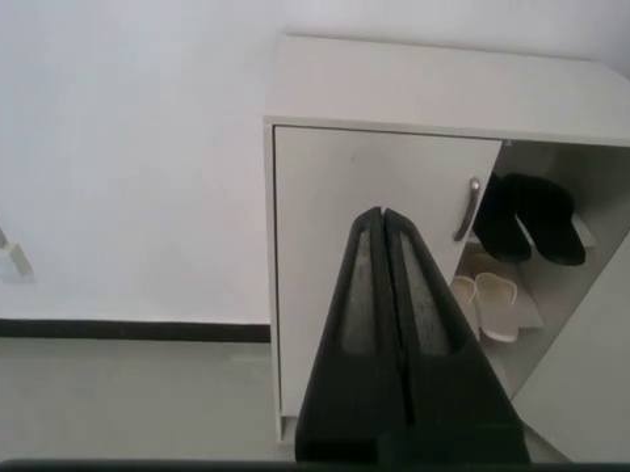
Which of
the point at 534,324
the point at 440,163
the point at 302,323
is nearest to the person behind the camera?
the point at 440,163

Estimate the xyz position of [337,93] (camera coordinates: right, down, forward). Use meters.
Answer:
(0.027, -0.163, 0.493)

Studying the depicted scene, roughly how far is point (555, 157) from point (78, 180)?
0.927 m

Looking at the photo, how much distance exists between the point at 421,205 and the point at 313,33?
0.351m

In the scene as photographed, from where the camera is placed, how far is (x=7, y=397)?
41.59 inches

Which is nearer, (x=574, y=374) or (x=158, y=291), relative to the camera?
(x=574, y=374)

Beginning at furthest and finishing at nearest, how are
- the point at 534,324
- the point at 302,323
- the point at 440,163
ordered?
the point at 534,324, the point at 302,323, the point at 440,163

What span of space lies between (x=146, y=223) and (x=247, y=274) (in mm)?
245

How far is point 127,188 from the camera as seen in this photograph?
86.4 cm

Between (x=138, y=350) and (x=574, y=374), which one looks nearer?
(x=574, y=374)

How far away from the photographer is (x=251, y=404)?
1056mm

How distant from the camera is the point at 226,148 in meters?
0.809

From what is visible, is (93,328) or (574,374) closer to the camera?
(574,374)

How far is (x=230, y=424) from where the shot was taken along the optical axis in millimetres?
1020

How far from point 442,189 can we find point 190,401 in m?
0.844

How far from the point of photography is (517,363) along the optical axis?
2.987 feet

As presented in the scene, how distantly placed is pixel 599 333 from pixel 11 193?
3.640ft

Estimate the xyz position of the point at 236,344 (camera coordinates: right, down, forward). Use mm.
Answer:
(-207, 291, 1168)

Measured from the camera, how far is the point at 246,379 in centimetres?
109.8

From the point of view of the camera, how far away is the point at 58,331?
1.132 m

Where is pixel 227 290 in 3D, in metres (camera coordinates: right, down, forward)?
(-0.207, 0.131, 1.051)

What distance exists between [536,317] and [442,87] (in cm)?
55.0

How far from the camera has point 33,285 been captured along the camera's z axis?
104.0 centimetres
